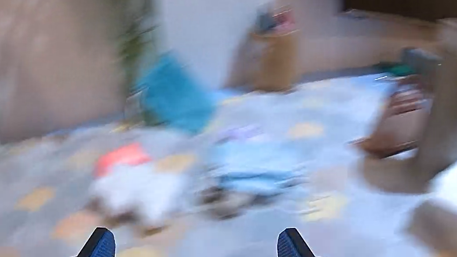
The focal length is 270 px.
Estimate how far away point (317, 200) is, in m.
0.265
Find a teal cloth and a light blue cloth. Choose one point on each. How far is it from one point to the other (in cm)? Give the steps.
Teal cloth: pixel (173, 99), depth ≈ 40.8 cm
Light blue cloth: pixel (251, 167), depth ≈ 27.2 cm
Difference across the image ≈ 13.5 cm
Depth difference = 40.8 - 27.2 = 13.6 cm
Distance = sqrt(difference across the image^2 + depth difference^2) = sqrt(13.5^2 + 13.6^2) = 19.2 cm
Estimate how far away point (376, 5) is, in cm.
39.4
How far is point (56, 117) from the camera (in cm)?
47.4
